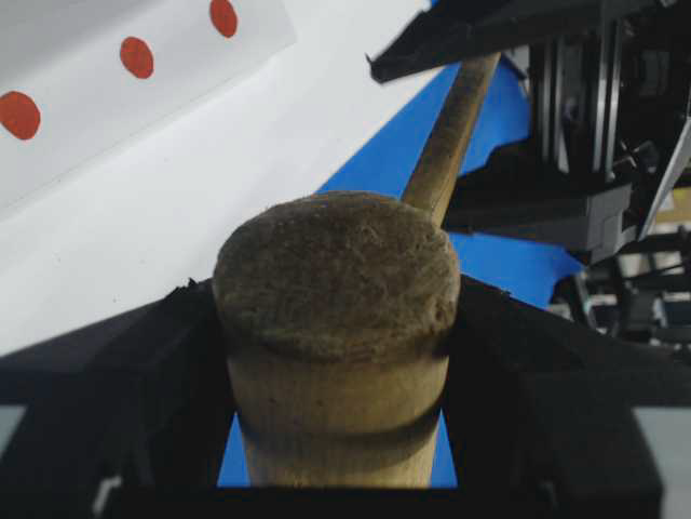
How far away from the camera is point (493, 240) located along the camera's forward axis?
25.27 inches

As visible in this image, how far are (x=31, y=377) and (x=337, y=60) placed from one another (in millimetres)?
392

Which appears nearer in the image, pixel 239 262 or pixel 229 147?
pixel 239 262

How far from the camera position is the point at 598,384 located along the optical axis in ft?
0.298

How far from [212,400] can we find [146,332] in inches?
0.97

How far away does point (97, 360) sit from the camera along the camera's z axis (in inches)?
3.83

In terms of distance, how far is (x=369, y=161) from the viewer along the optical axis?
0.480 meters

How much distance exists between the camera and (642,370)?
94mm

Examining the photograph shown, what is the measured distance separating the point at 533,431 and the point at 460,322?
36 millimetres

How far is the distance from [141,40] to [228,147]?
0.078m

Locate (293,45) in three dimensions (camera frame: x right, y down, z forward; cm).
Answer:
(-2.5, -12.8, 41.7)

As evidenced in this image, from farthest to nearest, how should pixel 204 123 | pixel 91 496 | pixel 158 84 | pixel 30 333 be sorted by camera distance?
pixel 204 123, pixel 158 84, pixel 30 333, pixel 91 496

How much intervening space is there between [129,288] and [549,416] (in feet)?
0.824

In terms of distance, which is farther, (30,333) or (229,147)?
(229,147)

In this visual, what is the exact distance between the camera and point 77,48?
0.278 meters

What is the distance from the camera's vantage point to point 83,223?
0.958 ft

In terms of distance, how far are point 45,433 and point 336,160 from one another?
1.202ft

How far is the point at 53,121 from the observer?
268 mm

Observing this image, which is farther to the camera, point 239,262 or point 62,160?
point 62,160

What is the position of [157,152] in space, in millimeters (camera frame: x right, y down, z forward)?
(-84, -49, 327)

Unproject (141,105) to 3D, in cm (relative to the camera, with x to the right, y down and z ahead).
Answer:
(-8.4, -6.6, 30.1)

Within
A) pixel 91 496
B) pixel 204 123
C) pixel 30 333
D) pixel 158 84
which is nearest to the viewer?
pixel 91 496

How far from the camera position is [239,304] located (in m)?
0.101
